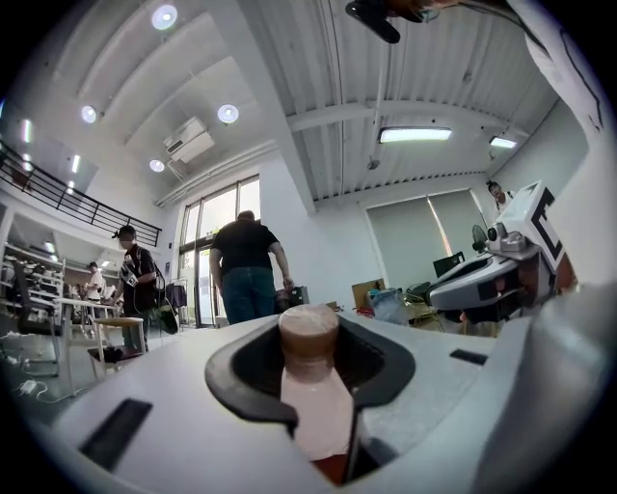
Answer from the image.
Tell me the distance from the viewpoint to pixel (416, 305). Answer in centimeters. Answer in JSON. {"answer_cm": 200.5}
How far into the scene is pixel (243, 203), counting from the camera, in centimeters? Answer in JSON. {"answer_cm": 417.8}
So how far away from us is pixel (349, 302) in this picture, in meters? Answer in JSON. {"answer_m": 2.589}
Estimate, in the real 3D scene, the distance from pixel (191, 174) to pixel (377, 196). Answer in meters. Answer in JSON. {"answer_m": 6.340}
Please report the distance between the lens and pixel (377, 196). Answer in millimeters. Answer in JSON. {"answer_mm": 3033}
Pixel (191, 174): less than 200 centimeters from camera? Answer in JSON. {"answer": false}
